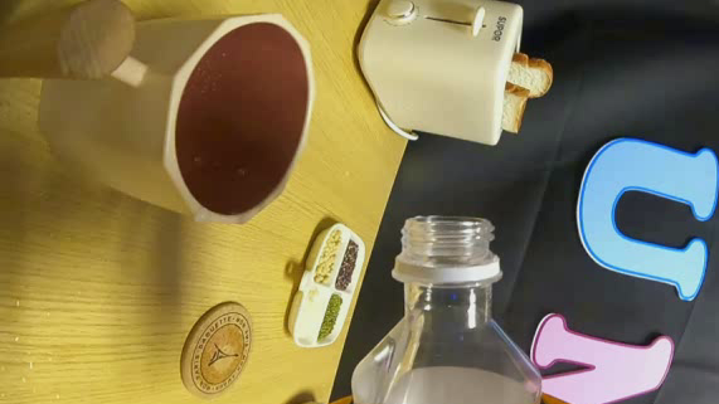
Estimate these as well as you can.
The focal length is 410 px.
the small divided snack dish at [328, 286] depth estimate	16.1 inches
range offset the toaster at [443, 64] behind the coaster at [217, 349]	4.2 inches
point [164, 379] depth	8.8 inches
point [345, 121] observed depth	17.6 inches
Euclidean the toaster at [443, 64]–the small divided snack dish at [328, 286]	10.9 inches
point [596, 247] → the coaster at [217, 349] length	24.9 inches
